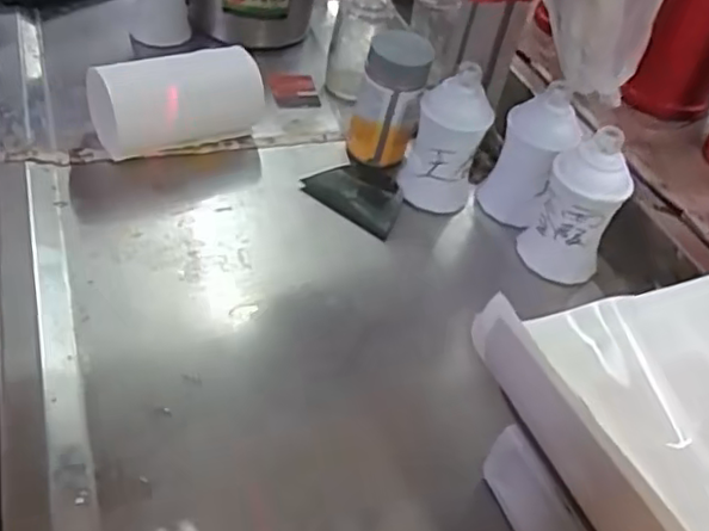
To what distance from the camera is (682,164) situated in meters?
0.657

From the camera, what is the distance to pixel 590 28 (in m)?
0.458

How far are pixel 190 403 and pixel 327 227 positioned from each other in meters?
0.201

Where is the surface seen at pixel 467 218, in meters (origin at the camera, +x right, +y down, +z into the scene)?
(0.091, -0.040, 0.615)

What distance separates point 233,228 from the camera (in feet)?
1.801

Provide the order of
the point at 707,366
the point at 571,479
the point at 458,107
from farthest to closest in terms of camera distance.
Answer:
the point at 458,107
the point at 707,366
the point at 571,479

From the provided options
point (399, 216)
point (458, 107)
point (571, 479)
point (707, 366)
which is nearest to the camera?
point (571, 479)

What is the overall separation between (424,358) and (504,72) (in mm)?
256

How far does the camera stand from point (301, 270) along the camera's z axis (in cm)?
62.2

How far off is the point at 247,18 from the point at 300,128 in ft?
0.453

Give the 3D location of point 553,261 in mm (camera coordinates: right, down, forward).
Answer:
(151, -5, 583)

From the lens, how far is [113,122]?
0.569 meters

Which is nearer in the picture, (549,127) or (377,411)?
(549,127)

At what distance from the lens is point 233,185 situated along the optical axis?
59.9 centimetres

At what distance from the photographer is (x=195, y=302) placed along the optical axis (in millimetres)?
495

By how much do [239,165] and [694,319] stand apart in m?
0.355

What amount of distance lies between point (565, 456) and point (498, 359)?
2.05 inches

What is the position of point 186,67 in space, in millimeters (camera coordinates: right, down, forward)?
(-135, -159, 574)

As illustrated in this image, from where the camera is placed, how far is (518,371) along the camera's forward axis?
368mm

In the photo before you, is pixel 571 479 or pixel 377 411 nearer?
pixel 571 479

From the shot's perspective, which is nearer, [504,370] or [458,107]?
[504,370]

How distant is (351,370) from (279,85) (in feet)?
0.889

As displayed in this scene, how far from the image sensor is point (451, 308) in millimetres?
643
